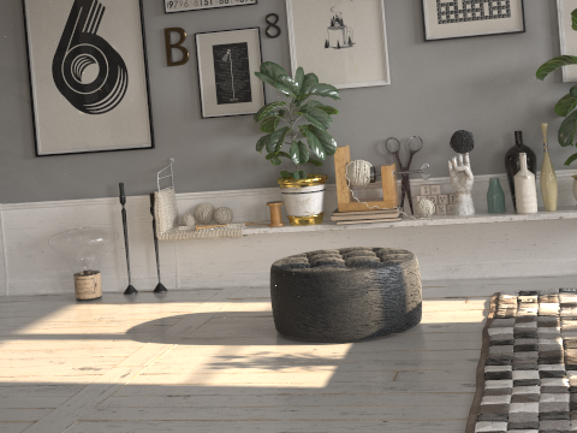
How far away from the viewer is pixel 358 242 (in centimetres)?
643

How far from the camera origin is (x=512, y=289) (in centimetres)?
589

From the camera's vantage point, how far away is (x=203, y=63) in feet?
21.3

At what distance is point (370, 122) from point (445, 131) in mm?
441

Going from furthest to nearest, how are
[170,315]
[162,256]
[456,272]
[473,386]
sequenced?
[162,256] → [456,272] → [170,315] → [473,386]

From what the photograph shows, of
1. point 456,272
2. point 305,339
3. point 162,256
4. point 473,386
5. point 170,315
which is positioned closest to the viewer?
point 473,386

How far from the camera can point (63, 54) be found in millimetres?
6673

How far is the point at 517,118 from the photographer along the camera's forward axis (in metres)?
6.13

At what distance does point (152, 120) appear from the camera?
6.60m

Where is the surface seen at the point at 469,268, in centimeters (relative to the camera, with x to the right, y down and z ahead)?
(105, 30, 629)

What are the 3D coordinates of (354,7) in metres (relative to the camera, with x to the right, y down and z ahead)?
(0.39, -1.23, 6.23)

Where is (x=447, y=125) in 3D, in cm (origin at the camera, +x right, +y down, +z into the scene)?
(93, -53, 622)

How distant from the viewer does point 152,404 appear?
4236mm

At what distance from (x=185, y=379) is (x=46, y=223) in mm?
2650

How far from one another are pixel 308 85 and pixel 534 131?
132cm

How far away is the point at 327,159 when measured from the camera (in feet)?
21.0

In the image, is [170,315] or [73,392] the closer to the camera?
[73,392]

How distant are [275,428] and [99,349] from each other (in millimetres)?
1668

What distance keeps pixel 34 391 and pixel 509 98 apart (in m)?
3.15

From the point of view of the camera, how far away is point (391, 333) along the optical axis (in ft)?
16.4

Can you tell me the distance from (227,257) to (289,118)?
951 millimetres

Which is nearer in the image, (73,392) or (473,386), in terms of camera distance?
(473,386)

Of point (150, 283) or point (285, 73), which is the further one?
point (150, 283)
